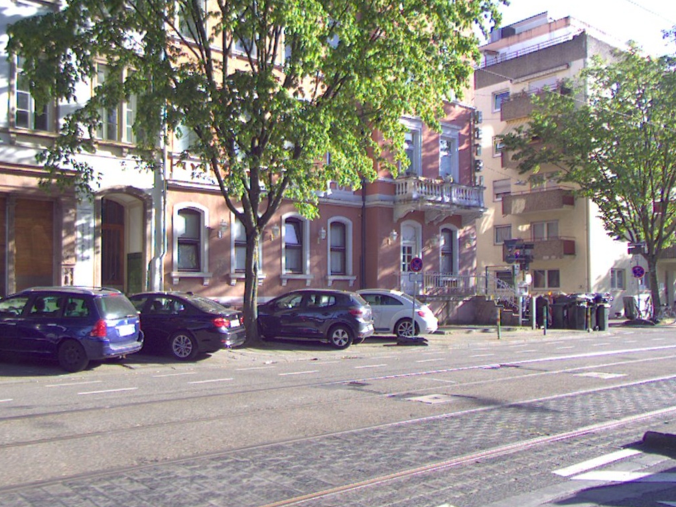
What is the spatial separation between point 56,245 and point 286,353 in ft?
25.6

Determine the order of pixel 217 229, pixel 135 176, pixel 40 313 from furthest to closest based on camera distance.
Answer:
pixel 217 229 > pixel 135 176 > pixel 40 313

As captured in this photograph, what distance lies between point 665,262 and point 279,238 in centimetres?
3330

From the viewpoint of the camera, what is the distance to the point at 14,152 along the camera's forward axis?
17.3 metres

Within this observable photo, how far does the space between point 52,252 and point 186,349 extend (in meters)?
6.68

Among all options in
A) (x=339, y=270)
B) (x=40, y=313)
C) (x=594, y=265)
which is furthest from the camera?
(x=594, y=265)

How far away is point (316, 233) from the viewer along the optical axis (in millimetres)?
25294

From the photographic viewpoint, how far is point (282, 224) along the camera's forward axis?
974 inches

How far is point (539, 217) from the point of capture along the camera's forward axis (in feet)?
137

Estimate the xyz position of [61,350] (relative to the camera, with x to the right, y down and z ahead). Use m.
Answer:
(-5.39, 1.82, 12.08)

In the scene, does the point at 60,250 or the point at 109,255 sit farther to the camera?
the point at 109,255

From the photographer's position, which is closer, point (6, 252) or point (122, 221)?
point (6, 252)

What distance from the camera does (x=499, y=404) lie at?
825cm

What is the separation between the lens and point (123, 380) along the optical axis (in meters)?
10.3

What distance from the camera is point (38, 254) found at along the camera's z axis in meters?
17.9

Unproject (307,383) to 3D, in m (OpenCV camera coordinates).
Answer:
(-0.48, 1.90, 9.96)

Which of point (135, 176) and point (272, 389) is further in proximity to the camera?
point (135, 176)

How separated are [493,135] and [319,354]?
1142 inches

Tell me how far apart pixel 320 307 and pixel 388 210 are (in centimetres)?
1002

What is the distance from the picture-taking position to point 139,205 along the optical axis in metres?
20.2

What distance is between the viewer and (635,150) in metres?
33.8

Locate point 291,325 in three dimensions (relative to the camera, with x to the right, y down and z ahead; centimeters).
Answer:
(-132, 190, 1794)

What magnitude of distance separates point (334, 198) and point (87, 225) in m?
10.3
